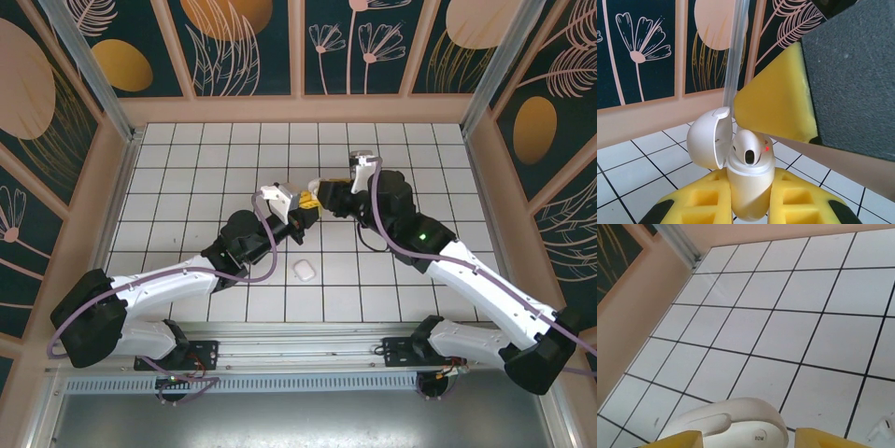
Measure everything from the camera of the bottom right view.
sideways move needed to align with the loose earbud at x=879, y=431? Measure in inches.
Measured sideways from the fingers, the position of the loose earbud at x=879, y=431 is 6.3 inches right.
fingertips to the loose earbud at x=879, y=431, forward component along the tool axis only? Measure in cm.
Along the gripper's pointing direction, the loose earbud at x=879, y=431 lies ahead of the fingertips by 21.5 centimeters.
